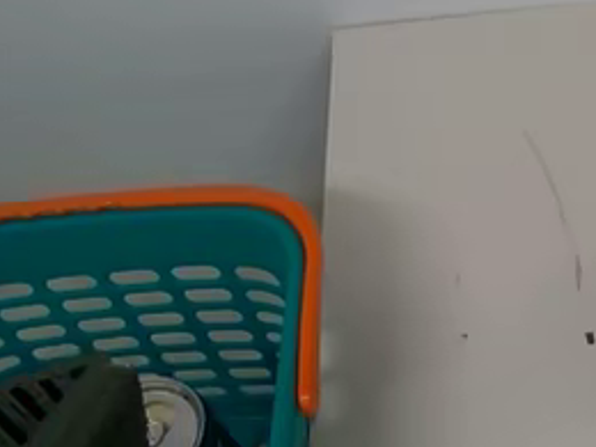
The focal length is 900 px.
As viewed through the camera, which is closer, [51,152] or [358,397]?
[358,397]

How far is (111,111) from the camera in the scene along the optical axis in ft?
2.03

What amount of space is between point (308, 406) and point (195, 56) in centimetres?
30.1

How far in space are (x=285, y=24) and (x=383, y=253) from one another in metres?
0.18

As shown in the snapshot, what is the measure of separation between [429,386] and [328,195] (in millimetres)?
125

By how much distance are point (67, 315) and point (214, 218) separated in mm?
127

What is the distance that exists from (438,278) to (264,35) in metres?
0.21

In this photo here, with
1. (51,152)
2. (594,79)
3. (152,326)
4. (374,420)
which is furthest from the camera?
(51,152)

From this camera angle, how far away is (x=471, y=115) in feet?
1.58

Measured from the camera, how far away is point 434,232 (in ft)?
1.46

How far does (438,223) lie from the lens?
44.7 cm

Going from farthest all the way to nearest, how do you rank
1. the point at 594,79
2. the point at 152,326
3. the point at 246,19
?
the point at 246,19
the point at 152,326
the point at 594,79

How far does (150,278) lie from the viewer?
481 mm

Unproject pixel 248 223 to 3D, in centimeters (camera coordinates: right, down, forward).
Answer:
(-2.1, 0.1, 42.3)

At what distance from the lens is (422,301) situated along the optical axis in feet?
1.39

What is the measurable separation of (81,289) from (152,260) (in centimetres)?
5.0

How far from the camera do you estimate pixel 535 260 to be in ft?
1.38

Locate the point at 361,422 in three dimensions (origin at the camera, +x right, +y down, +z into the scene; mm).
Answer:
(28, 89, 394)

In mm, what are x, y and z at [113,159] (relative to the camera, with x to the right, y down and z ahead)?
(-124, -43, 656)

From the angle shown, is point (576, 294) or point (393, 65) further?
point (393, 65)

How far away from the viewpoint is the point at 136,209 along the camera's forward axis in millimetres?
449

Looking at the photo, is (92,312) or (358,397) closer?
(358,397)

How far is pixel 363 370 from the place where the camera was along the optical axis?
1.341ft
